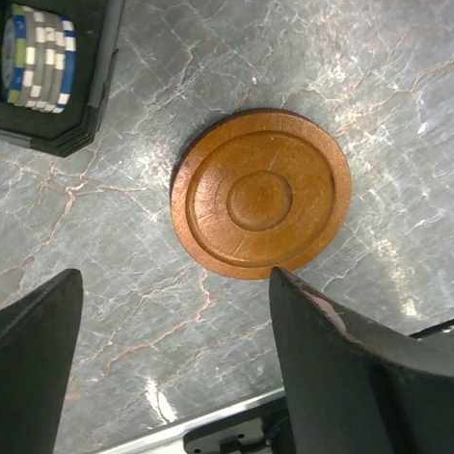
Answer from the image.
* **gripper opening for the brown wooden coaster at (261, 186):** 11 cm
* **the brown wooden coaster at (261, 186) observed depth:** 25 cm
